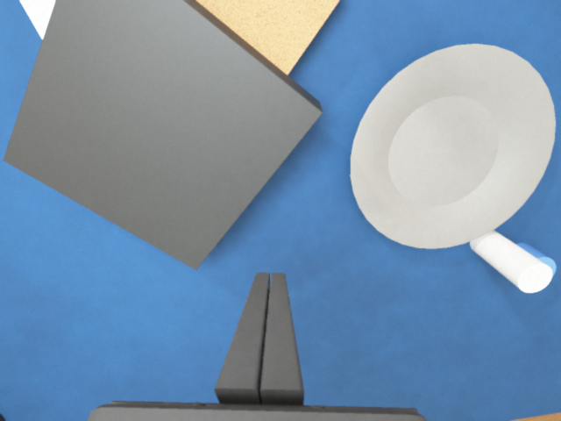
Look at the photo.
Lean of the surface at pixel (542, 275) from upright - 90°
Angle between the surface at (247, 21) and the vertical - 90°
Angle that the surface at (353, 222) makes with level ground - 0°
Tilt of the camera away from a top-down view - 22°
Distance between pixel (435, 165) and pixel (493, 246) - 10 centimetres
